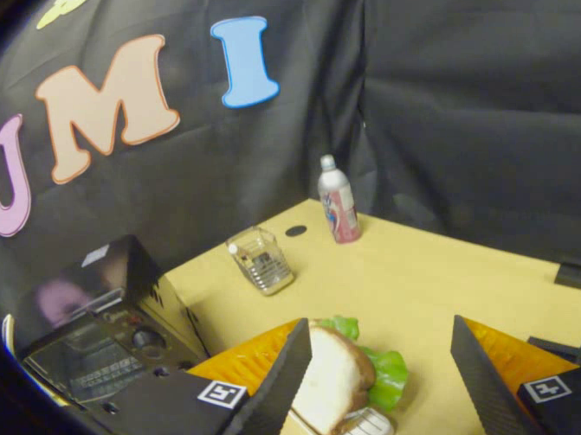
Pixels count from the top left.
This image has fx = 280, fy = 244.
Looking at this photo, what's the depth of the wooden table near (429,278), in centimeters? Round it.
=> 38 cm
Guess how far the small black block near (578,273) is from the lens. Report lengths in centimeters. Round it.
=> 23 cm
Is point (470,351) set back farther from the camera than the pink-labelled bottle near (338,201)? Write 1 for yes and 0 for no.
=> 0
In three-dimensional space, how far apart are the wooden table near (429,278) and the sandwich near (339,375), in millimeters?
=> 281 mm
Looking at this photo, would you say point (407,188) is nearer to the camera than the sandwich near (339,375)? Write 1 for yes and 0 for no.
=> 0
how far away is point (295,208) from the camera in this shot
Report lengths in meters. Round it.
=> 0.84 m
